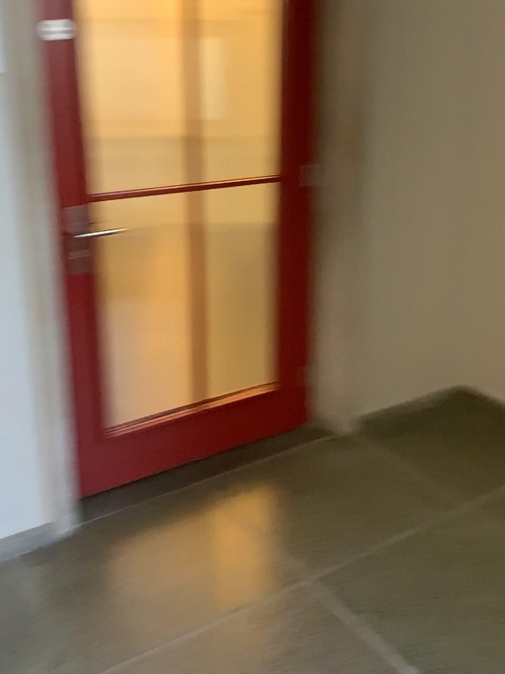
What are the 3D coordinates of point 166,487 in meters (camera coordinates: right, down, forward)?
(-0.32, 0.56, 2.98)

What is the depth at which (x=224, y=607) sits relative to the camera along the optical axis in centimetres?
236

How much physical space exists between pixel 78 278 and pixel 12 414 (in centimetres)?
50

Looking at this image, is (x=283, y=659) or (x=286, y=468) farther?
(x=286, y=468)

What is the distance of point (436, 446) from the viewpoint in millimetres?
3258

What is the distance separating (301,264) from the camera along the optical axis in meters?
3.13

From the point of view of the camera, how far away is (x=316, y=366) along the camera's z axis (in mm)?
3216

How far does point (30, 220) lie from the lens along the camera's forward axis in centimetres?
249

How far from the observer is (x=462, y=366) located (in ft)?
11.7

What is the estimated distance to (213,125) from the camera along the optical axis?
2.79 meters

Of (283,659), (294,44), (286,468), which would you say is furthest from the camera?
(286,468)

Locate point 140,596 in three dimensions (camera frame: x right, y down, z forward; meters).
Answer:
(-0.33, 0.78, 2.41)

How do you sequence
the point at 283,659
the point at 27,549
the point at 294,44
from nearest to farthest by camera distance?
the point at 283,659 < the point at 27,549 < the point at 294,44

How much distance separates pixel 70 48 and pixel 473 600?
2.09 metres

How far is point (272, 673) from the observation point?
6.96ft

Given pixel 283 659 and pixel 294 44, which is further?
pixel 294 44

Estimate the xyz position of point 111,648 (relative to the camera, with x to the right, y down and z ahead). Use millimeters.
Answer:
(-386, 850, 2211)

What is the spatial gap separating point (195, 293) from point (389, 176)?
95cm

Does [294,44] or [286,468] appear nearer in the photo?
[294,44]

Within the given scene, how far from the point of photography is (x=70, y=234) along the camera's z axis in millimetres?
2608

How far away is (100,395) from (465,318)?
5.43ft

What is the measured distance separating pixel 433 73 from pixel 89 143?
59.2 inches

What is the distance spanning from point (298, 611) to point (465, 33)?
7.57 feet
